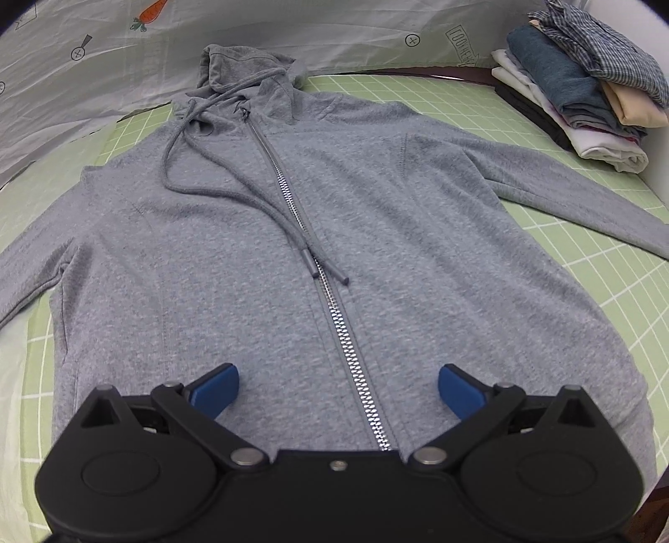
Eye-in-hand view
closer to camera: the grey zip hoodie located at x=234, y=259 or the spot at x=180, y=138? The grey zip hoodie located at x=234, y=259
Estimate how far from the lens the zipper located at x=347, y=343 is. In m, please. 0.162m
If I'm looking through this camera, how far away is the green checked mat located at x=606, y=293? In m, please. 0.201m
Straight-line distance, the green checked mat located at x=606, y=293 to the grey zip hoodie located at x=234, y=259? In m, please. 0.303m
Which of the spot at x=134, y=351 or the spot at x=572, y=400 is the shorter distance from the camera? The spot at x=572, y=400
